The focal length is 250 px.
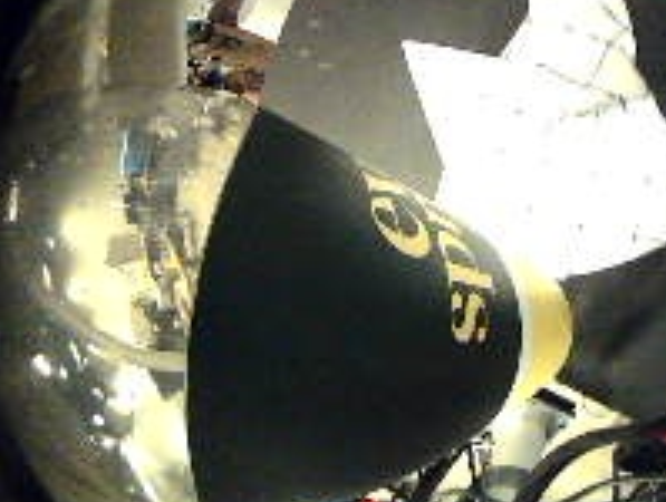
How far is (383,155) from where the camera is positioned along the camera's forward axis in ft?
1.160

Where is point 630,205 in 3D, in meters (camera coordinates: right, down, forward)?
(0.245, -0.040, 0.107)

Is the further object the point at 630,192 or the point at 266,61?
the point at 266,61

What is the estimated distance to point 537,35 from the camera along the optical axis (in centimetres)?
14.8

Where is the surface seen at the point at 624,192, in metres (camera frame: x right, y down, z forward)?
(0.237, -0.052, 0.110)

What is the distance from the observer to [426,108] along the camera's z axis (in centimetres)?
27.6

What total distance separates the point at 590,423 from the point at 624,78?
1722 mm

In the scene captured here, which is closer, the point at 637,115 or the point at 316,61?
the point at 637,115

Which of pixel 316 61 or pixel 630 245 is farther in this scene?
pixel 316 61

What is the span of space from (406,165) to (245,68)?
1361 millimetres

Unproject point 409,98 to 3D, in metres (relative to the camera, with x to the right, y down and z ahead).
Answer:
(0.092, -0.212, 0.302)

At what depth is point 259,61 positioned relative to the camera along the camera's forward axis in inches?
44.47

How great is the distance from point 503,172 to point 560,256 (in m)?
0.109

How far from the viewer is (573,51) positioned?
12.0cm

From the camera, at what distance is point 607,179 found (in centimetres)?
12.1

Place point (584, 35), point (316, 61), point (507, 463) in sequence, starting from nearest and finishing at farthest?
point (584, 35)
point (507, 463)
point (316, 61)

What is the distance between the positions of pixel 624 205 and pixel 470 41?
27.2 centimetres

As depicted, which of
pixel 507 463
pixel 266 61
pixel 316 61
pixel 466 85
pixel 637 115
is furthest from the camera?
pixel 266 61

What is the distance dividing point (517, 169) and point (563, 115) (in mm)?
74

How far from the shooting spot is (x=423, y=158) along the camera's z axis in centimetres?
30.6

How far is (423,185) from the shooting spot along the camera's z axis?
314 millimetres

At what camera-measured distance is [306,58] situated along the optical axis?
0.449m

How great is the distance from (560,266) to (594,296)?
75 mm
